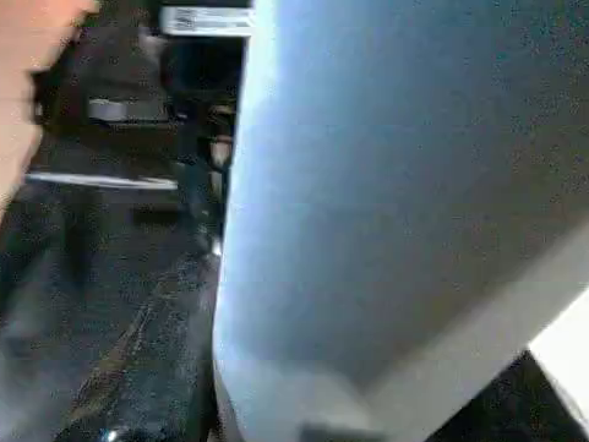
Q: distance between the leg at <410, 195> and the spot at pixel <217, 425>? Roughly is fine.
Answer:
5 centimeters
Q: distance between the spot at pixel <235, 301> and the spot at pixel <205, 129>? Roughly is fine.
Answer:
17 centimeters
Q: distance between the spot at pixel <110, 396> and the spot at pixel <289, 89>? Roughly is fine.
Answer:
5 centimeters
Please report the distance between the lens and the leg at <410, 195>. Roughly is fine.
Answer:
4 centimeters
